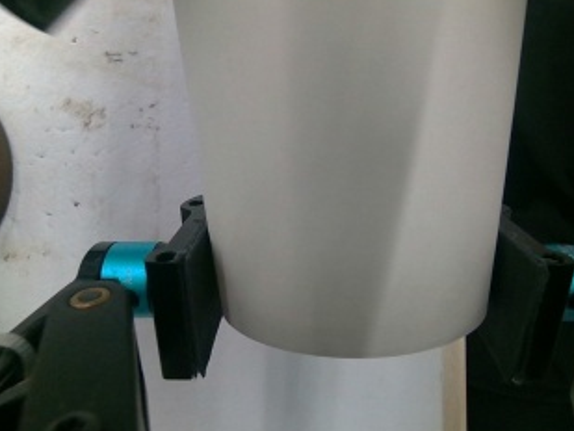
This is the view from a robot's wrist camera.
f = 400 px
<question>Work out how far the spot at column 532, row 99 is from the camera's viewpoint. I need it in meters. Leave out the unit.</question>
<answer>0.313</answer>
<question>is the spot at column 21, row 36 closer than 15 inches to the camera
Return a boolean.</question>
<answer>true</answer>
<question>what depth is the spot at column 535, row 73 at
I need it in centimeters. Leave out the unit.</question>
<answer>30.6</answer>
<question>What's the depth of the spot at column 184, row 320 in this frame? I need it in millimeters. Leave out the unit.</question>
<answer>68</answer>
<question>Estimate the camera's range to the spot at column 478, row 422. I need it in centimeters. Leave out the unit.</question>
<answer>35.9</answer>
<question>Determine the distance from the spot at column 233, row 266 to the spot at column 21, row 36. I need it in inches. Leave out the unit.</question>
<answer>7.9</answer>
